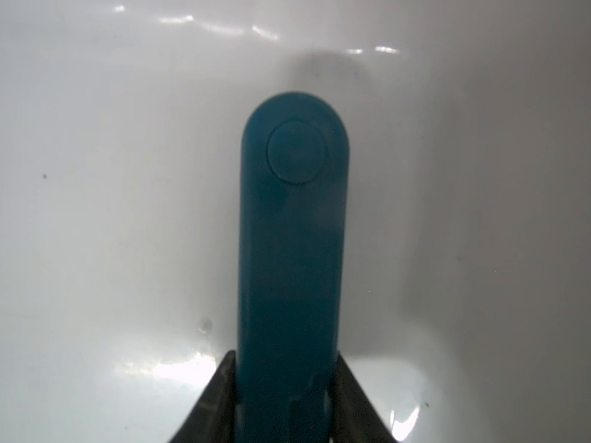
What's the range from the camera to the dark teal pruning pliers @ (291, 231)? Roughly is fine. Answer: 7 centimetres
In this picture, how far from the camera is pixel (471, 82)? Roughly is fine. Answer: 9 centimetres
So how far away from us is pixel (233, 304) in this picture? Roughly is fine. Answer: 9 centimetres
